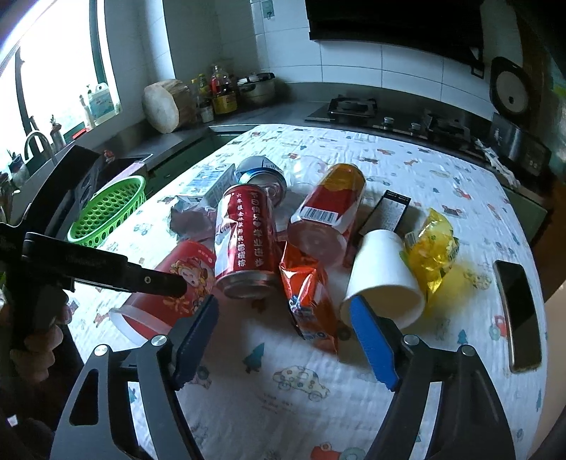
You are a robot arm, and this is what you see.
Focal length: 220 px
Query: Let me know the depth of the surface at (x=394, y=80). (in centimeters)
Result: 77.4
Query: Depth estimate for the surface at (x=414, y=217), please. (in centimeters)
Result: 28.6
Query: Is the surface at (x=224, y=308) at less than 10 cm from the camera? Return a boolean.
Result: False
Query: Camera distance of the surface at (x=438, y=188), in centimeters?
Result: 33.8
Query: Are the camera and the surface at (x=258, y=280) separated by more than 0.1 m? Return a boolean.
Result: True
